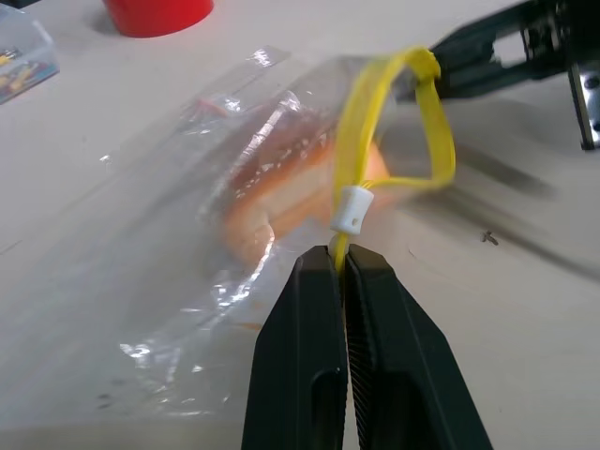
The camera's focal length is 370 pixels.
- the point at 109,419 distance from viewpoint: 13.9 centimeters
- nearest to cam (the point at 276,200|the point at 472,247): the point at 472,247
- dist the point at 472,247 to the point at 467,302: 2.9 centimeters
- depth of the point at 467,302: 15.2 centimeters
